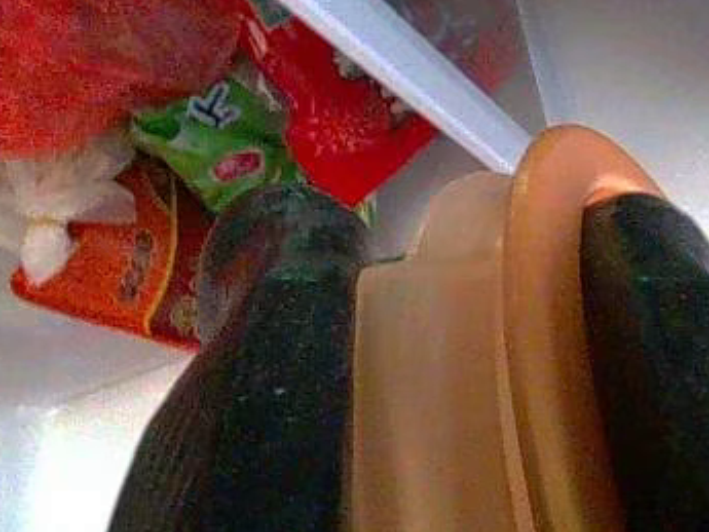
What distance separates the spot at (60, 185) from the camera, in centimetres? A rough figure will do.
The spot at (60, 185) sits about 40 cm away.
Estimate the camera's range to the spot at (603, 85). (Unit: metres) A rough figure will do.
0.46 m.
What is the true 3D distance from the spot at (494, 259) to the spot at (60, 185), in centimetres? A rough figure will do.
roughly 35 cm
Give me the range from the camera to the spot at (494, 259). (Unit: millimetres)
82 mm or so.
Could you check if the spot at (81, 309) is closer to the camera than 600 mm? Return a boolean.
true
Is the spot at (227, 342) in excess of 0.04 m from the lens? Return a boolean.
true
